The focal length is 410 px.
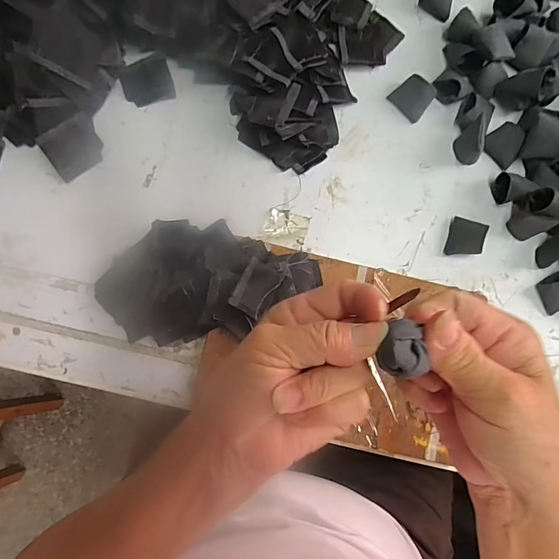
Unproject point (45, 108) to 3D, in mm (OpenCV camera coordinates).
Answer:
(-232, -164, 425)

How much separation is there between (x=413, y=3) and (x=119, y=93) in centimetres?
35.0

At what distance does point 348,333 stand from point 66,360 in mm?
335

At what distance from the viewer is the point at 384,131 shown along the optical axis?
0.477 meters

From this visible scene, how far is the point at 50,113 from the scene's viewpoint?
0.427 metres

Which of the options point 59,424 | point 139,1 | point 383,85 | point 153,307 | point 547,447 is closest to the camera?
point 547,447

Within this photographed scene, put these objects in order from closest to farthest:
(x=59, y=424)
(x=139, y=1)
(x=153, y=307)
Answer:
(x=153, y=307) < (x=139, y=1) < (x=59, y=424)

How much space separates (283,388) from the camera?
174mm

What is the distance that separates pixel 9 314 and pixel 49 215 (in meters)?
0.108

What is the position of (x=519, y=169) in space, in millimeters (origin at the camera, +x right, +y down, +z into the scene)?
(270, -119, 479)

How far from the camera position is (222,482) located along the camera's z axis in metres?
0.190

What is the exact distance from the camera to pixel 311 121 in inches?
17.70

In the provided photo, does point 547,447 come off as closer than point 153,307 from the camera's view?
Yes

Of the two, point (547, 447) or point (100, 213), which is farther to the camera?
point (100, 213)

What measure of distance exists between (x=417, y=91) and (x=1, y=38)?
41.3cm

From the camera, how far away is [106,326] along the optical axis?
16.13 inches

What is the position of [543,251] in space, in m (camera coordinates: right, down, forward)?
(0.287, -0.026, 0.451)

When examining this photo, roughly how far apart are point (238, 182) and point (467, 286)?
272 mm

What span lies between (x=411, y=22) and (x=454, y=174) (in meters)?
0.185

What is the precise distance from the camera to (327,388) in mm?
178

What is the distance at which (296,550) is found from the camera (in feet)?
0.902

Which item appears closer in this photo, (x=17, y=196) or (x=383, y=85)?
(x=17, y=196)

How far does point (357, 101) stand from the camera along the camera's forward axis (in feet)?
1.574
